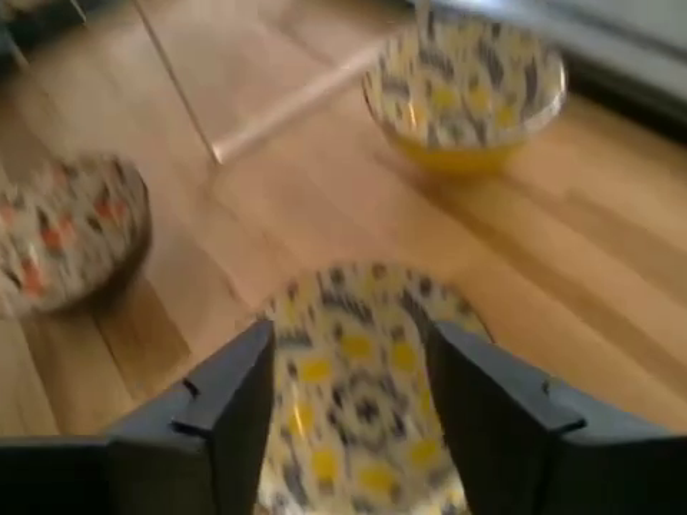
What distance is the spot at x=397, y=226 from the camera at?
About 306mm.

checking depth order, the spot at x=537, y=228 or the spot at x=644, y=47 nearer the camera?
The spot at x=537, y=228.

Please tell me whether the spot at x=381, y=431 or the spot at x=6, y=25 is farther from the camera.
The spot at x=6, y=25.

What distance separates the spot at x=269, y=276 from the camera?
About 298mm.

